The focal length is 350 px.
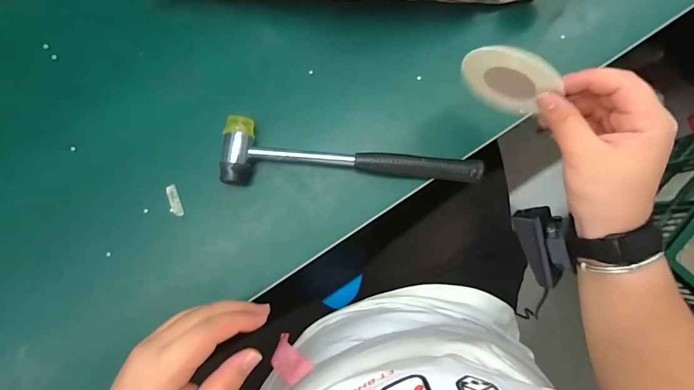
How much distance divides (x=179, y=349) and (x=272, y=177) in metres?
0.191

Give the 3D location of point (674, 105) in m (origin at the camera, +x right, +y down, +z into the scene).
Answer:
(0.939, -0.255, 1.016)

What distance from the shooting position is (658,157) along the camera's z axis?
25.5 cm

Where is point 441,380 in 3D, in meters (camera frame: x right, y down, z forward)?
(0.070, 0.138, 0.264)

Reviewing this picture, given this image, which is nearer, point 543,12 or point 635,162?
point 635,162

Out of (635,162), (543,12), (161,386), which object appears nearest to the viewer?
(161,386)

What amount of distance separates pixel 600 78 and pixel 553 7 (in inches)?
7.31

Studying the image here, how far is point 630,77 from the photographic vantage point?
0.841 feet

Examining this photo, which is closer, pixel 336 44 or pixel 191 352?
pixel 191 352

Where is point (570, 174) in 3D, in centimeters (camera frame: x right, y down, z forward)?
(17.6, -1.6, 28.0)

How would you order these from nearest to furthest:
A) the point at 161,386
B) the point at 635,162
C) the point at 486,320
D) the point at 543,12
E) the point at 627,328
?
the point at 161,386
the point at 635,162
the point at 627,328
the point at 543,12
the point at 486,320

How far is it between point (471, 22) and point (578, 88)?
0.180 meters

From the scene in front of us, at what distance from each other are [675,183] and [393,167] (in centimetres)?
85.1

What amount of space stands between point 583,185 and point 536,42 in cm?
20.4

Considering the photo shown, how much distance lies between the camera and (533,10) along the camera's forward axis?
399 millimetres

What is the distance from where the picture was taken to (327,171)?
383 mm

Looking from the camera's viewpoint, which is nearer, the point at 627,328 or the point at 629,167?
the point at 629,167

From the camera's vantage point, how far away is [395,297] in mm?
465

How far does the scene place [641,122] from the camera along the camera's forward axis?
0.254 m

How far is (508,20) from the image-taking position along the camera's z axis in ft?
1.315

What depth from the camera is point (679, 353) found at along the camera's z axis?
0.295 meters

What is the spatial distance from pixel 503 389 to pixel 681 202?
78.3cm

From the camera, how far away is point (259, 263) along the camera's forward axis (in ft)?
1.236
